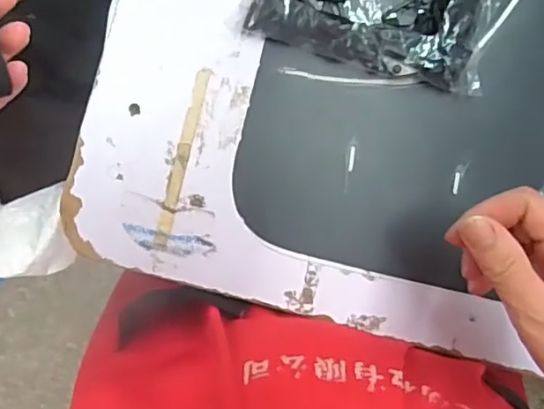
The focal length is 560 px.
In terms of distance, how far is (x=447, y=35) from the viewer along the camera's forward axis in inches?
14.95

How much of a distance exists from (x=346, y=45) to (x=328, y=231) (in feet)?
0.445

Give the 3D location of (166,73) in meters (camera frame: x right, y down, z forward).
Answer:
(-0.077, -0.095, 0.397)

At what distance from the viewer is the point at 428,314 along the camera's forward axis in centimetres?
41.1

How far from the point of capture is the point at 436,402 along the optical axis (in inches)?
13.50

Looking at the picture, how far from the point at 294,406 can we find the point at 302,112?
0.196 meters

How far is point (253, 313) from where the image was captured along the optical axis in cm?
40.0

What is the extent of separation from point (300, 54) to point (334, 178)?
0.311 ft

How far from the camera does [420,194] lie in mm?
408

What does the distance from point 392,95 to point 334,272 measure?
13.5 centimetres

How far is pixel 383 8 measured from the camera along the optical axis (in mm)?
398

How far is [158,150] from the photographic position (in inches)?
15.75

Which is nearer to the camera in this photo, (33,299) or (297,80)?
(297,80)

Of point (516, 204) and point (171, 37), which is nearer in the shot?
point (516, 204)

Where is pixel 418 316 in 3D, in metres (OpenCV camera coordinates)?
(0.105, 0.079, 0.412)

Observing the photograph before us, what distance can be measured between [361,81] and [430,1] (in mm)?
76

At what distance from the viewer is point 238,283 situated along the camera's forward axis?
406 mm

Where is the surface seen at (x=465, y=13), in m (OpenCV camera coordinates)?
(0.136, -0.134, 0.380)

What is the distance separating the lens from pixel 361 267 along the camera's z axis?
40.9 cm

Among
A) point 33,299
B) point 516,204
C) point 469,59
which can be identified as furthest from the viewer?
point 33,299

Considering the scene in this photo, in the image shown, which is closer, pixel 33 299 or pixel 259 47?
pixel 259 47

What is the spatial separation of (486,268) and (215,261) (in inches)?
7.55

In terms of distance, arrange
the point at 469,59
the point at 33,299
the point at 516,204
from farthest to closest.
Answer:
the point at 33,299
the point at 469,59
the point at 516,204
